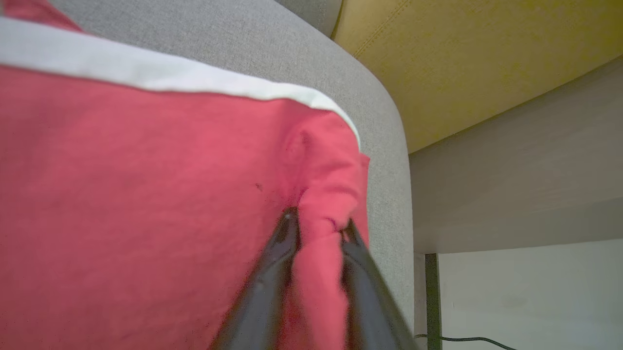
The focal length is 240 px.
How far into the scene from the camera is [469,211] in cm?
45.9

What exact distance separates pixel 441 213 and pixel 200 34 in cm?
51.3

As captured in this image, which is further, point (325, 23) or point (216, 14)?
point (325, 23)

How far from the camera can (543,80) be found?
1.133ft

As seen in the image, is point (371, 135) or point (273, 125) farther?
point (371, 135)

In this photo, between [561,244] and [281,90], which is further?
[561,244]

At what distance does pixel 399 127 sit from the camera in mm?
307

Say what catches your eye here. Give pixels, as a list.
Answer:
- garment (146, 194)

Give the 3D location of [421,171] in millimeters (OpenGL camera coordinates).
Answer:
(258, 53, -564)

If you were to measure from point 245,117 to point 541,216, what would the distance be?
484mm

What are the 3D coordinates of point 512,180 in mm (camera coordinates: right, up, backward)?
(347, 25, -407)

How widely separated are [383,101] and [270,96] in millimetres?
190

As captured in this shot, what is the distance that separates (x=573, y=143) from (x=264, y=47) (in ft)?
1.51

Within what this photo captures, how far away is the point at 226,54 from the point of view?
0.18m

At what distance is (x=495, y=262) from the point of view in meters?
0.60

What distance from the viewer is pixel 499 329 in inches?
22.31

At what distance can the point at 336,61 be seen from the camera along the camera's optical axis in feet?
0.89

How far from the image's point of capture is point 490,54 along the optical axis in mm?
318
